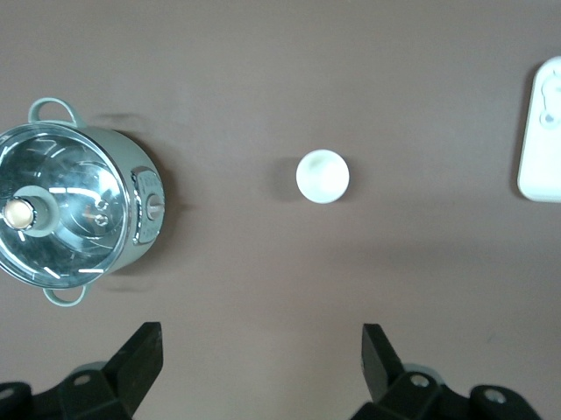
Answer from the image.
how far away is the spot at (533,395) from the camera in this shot Around 61.2 centimeters.
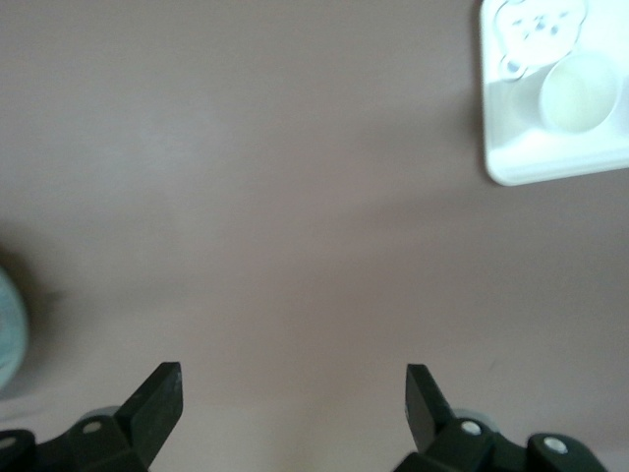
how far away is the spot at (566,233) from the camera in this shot Around 48.3 centimeters.
